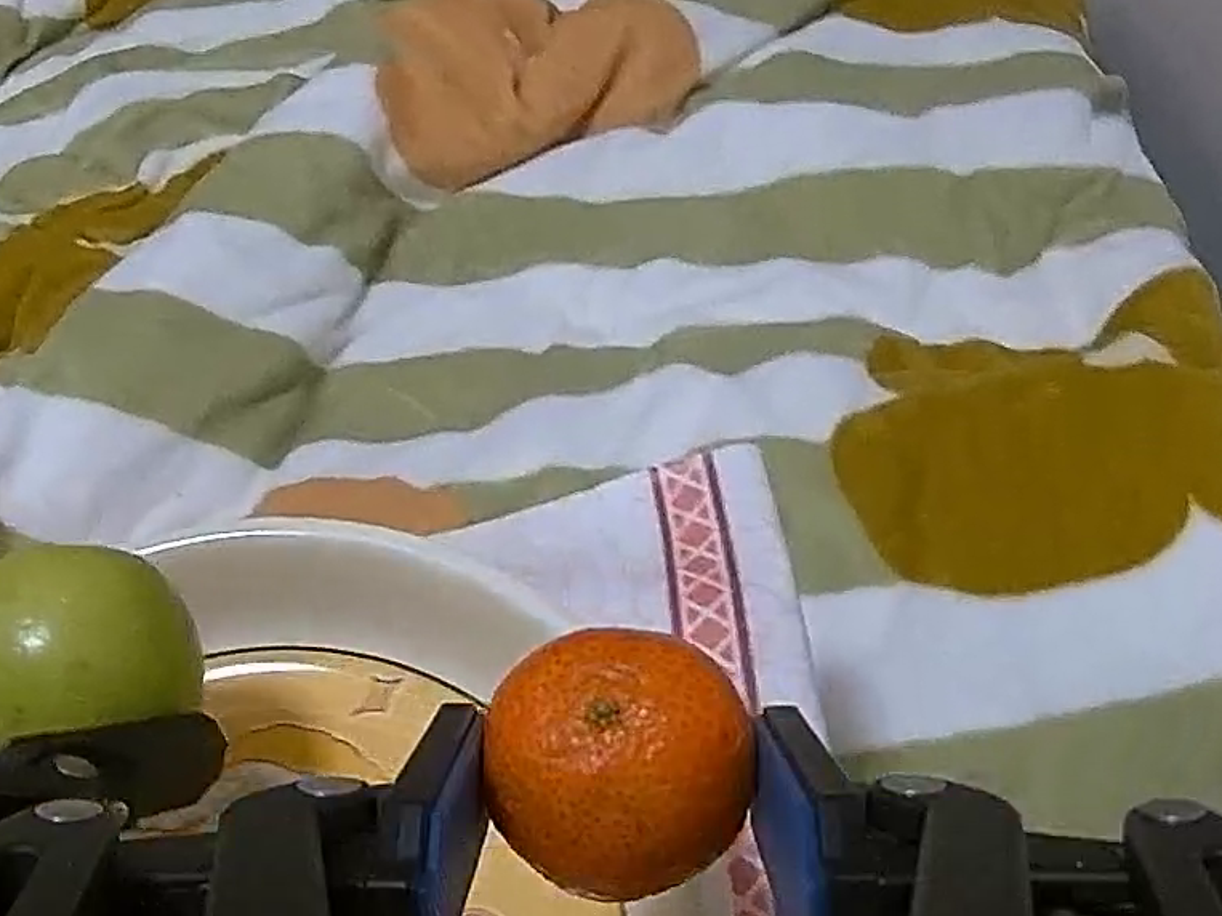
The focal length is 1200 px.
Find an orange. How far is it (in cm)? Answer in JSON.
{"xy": [615, 734], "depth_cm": 13.1}
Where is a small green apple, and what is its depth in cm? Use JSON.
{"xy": [64, 639], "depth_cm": 20.4}
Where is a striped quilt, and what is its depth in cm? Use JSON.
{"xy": [430, 205], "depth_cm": 72.9}
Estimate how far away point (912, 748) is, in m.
0.40
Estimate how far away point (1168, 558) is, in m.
0.40
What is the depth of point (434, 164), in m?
0.73
